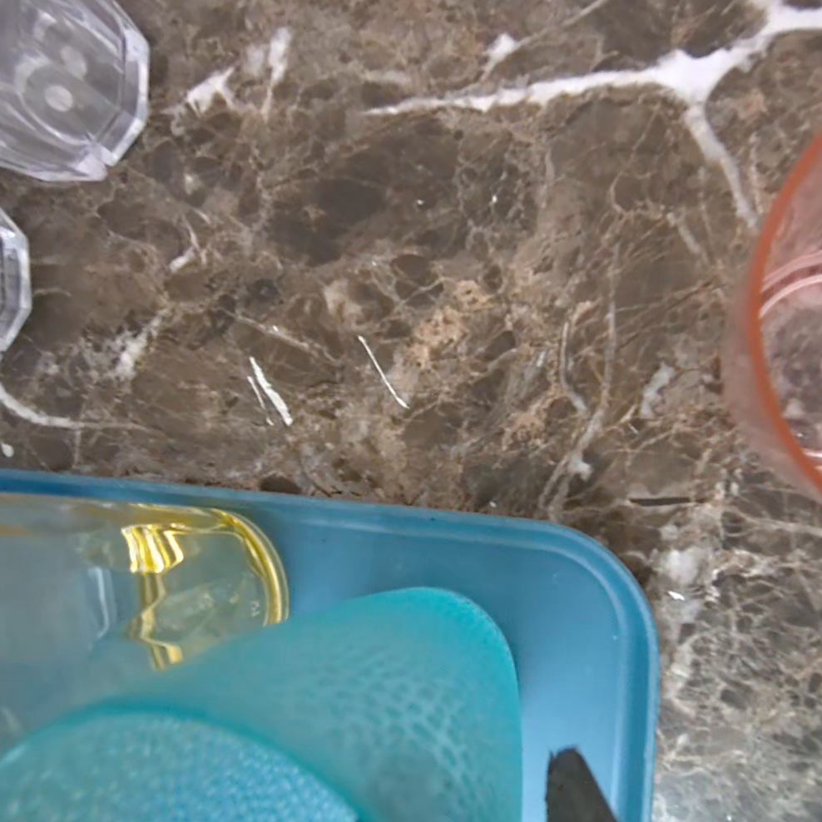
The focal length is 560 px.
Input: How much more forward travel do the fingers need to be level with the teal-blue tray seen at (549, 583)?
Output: Looks like 76 mm.
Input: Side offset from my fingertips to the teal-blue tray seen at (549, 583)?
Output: It comes to 21 mm to the right.
